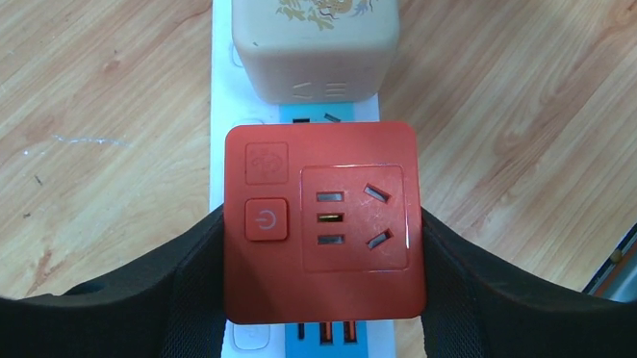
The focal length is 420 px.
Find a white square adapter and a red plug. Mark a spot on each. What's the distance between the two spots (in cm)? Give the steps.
White square adapter: at (315, 3), depth ≈ 13.7 cm
Red plug: at (323, 261), depth ≈ 11.7 cm
Offset across the image ≈ 8.0 cm
Depth offset = 13.7 − 11.7 = 2.0 cm
Total distance = √(offset across the image² + depth offset²) = √(8.0² + 2.0²) = 8.2 cm
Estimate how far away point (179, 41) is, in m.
0.231
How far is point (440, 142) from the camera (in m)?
0.219
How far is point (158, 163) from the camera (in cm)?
21.8
